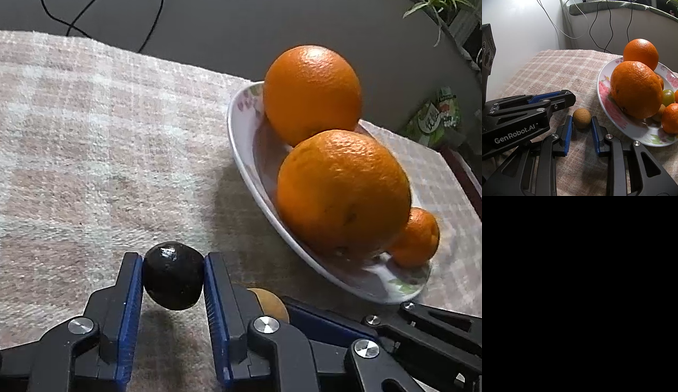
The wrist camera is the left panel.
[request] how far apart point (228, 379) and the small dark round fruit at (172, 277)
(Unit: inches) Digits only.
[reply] 1.9
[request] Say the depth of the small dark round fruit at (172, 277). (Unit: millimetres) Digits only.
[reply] 112
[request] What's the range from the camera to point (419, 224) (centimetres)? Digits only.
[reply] 18.2
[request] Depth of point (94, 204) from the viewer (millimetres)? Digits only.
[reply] 144
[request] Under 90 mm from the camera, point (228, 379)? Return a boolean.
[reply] True
